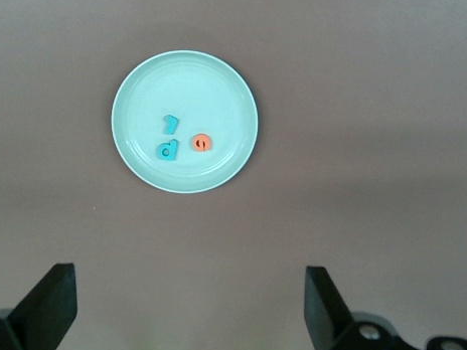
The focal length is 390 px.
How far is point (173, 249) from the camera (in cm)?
59.9
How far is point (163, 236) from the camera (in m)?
0.594
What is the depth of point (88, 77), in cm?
54.0
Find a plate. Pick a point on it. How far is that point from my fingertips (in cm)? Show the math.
Where the fingertips would meet: pixel (194, 275), depth ≈ 16.4 cm
Plate: pixel (184, 112), depth ≈ 54.4 cm
Ahead = object depth - fingertip depth = 54.4 - 16.4 = 38.0 cm
Right of the fingertips ≈ -3.8 cm
Down from the fingertips ≈ -8.9 cm
Total distance = √(ahead² + right² + down²) = √(38.0² + (-3.8)² + (-8.9)²) = 39.2 cm
